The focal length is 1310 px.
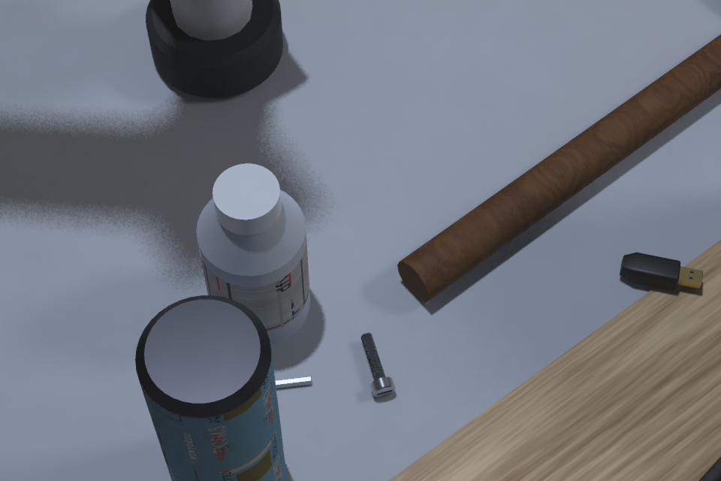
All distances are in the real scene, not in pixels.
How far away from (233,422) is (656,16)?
400 mm

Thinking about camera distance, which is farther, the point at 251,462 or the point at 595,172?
the point at 595,172

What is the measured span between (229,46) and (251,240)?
0.166 meters

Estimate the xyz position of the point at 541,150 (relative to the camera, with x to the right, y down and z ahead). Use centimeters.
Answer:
(10.0, -4.9, 72.0)

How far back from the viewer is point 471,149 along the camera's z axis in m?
0.720

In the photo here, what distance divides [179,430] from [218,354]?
3.4cm

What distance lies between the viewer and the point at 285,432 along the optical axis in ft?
2.076

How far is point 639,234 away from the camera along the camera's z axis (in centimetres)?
69.2

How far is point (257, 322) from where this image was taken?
1.691 feet

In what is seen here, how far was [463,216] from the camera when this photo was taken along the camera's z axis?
0.674 metres

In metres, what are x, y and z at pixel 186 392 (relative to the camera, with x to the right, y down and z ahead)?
(-0.066, 0.058, 0.497)

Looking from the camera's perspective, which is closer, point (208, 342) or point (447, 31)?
point (208, 342)

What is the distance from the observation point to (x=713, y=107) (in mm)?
736

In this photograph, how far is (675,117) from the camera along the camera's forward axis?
714 mm

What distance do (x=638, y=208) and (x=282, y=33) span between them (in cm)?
22.2

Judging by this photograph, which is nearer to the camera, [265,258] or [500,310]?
[265,258]

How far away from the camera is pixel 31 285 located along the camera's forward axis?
2.213 ft
